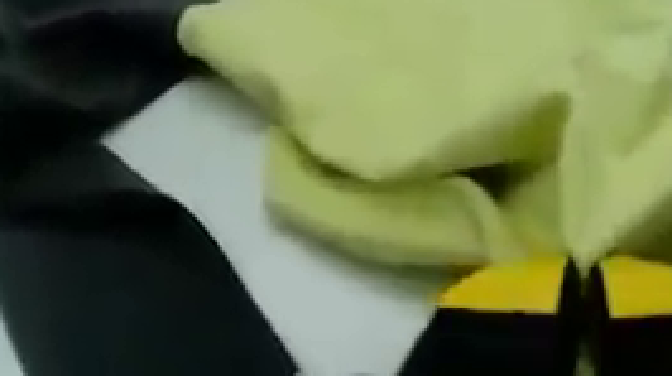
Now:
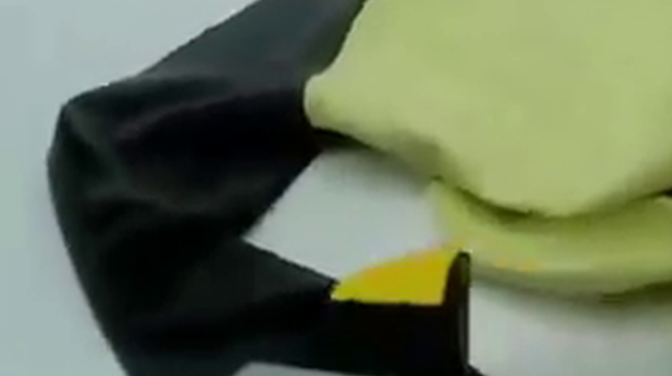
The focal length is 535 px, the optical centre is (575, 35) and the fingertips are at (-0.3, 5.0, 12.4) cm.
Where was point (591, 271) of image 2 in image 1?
[386, 237]
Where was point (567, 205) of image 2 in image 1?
[379, 170]
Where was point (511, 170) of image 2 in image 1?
[340, 127]
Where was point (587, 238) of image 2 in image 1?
[390, 205]
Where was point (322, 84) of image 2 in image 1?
[199, 15]
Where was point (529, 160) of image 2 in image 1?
[360, 121]
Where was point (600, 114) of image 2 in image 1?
[450, 93]
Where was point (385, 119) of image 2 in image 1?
[247, 58]
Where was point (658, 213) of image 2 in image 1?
[450, 191]
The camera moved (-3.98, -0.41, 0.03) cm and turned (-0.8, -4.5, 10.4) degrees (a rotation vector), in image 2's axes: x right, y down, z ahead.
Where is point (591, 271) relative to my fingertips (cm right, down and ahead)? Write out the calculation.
In image 1: (386, 237)
Lens distortion: too large to triangulate
Depth by eye ≈ 15.6 cm
Right of the camera ≈ 0.5 cm
Down from the camera ≈ 7.4 cm
From the fingertips = (right, down, depth) - fingertips = (0.5, 7.4, 15.6) - (-0.3, 5.0, 12.4) = (0.8, 2.4, 3.2) cm
Between the fingers? no
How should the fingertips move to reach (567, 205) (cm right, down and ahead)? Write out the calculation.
In image 1: (379, 170)
Lens distortion: too large to triangulate
Depth by eye ≈ 17.1 cm
Right of the camera ≈ -0.3 cm
Down from the camera ≈ 5.6 cm
From the fingertips = (right, down, depth) - fingertips = (-0.3, 5.6, 17.1) - (-0.3, 5.0, 12.4) = (0.0, 0.6, 4.7) cm
Between the fingers? no
